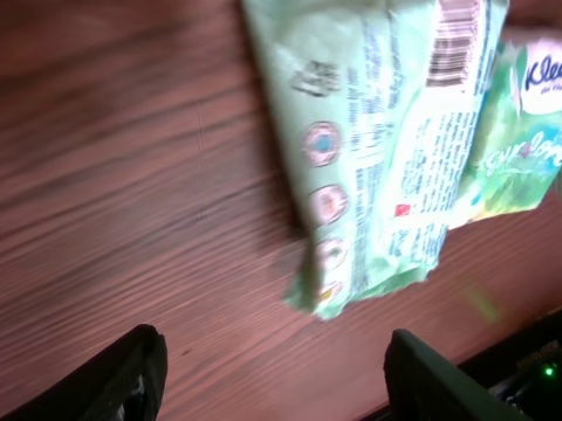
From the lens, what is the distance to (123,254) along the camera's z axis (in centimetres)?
13.6

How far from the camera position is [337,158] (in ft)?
0.368

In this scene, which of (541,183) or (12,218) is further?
(541,183)

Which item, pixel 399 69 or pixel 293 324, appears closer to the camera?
pixel 399 69

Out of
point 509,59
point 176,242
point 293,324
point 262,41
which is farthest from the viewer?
point 293,324

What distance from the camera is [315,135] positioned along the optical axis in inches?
4.14

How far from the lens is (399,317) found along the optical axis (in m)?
0.250

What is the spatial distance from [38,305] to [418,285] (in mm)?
198

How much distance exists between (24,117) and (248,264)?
9.8 cm

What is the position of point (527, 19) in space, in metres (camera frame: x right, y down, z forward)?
(0.091, -0.070, 0.141)

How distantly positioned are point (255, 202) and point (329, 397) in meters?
0.206

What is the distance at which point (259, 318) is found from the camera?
0.191 m

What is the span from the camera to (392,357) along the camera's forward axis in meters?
0.092

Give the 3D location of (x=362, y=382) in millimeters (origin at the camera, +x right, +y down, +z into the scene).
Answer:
(62, 133, 293)

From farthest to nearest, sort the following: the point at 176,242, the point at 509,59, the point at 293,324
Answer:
the point at 293,324 → the point at 176,242 → the point at 509,59

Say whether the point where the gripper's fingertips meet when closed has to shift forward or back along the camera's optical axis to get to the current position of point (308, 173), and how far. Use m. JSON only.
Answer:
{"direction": "forward", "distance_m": 0.018}

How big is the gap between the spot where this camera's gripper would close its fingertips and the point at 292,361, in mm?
149

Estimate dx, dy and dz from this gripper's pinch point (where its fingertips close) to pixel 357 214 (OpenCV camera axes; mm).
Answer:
(28, -33, 32)

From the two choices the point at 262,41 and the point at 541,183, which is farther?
the point at 541,183

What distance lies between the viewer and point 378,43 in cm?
9.9

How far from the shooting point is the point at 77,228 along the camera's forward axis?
0.402ft

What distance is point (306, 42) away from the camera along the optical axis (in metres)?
0.093

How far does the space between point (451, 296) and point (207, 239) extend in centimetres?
18.9

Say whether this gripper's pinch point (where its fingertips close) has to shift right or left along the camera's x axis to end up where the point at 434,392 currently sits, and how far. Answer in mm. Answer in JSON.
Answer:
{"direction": "right", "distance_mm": 31}

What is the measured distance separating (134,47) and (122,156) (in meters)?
0.032

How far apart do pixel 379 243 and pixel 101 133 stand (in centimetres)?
9.8

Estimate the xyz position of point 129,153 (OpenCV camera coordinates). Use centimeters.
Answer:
(-4.6, -1.7, 11.4)
